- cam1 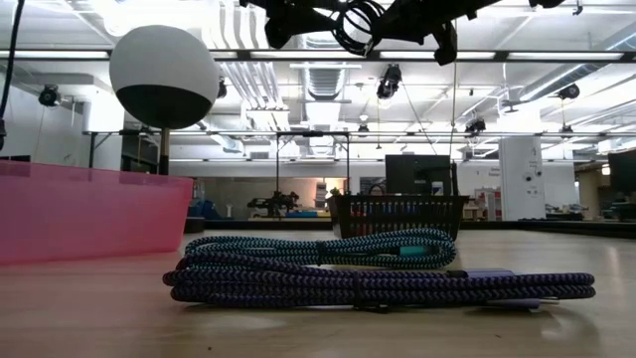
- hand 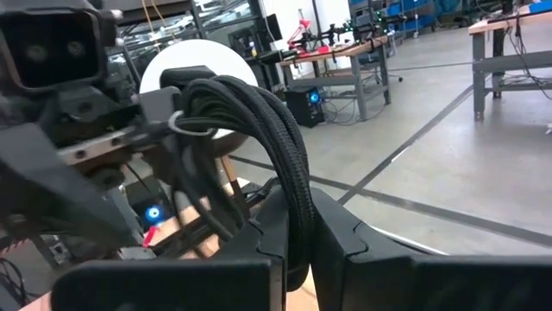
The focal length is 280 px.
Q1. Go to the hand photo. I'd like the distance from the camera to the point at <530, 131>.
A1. 2.24 metres

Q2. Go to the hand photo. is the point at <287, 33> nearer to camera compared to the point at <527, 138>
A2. no

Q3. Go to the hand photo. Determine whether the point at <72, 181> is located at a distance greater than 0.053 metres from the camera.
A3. yes

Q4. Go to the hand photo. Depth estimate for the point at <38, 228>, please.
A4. 0.14 metres

